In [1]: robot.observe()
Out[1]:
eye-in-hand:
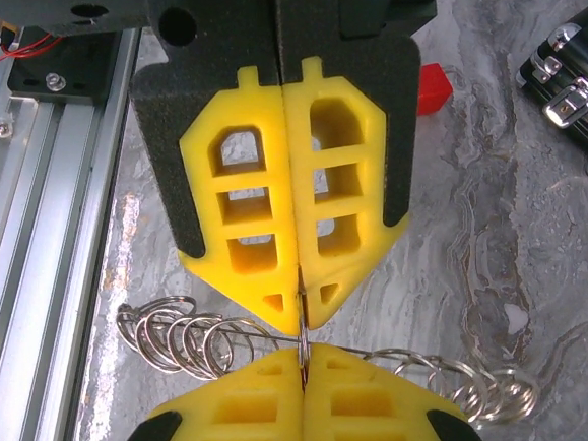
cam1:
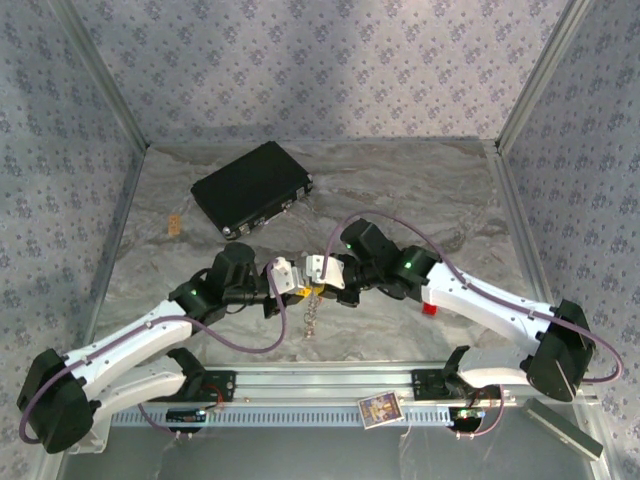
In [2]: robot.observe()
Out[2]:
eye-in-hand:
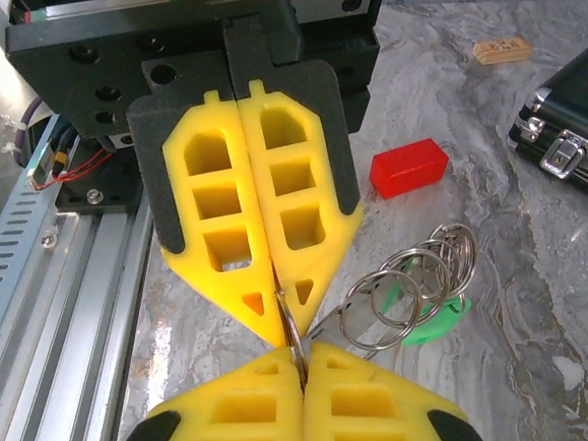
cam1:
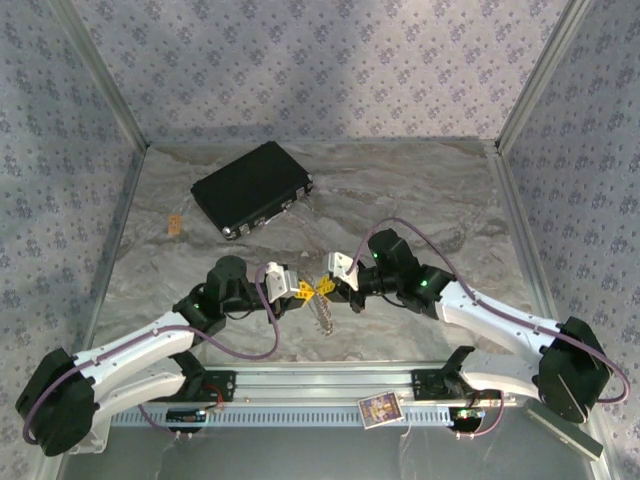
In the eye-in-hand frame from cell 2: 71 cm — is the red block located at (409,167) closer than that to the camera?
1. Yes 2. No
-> 1
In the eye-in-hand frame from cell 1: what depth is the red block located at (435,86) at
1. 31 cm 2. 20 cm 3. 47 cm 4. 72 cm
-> 1
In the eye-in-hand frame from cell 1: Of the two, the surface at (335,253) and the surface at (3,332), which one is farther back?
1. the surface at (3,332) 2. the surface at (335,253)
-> 1
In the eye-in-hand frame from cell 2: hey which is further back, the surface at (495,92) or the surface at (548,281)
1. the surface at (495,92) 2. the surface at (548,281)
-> 1
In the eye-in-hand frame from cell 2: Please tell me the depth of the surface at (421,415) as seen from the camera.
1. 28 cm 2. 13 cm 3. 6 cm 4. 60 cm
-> 3
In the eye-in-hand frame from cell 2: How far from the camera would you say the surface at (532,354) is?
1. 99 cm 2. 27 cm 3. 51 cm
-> 2
